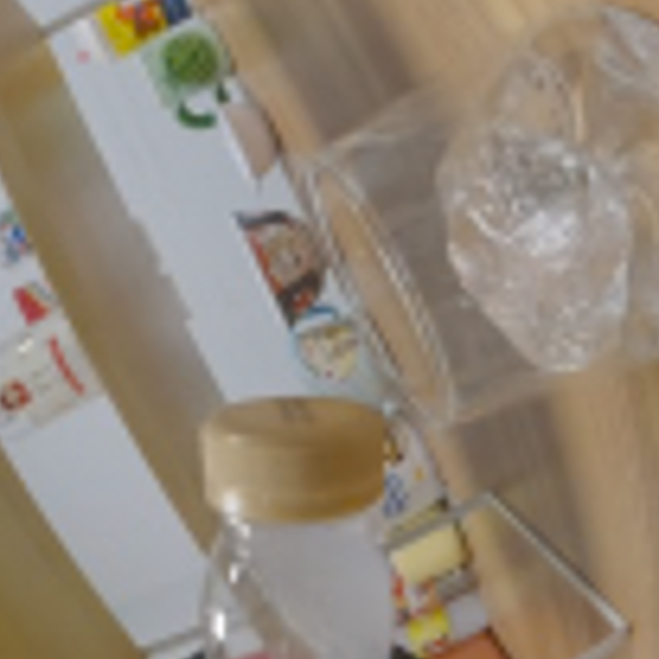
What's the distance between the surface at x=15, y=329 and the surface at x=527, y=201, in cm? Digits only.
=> 218.6
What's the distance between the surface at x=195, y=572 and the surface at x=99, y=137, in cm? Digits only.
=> 177.7
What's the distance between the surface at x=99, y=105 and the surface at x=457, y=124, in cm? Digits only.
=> 212.2
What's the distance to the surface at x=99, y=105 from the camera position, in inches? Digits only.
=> 72.7
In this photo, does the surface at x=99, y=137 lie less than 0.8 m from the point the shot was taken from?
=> No
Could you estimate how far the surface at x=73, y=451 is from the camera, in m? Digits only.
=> 1.983
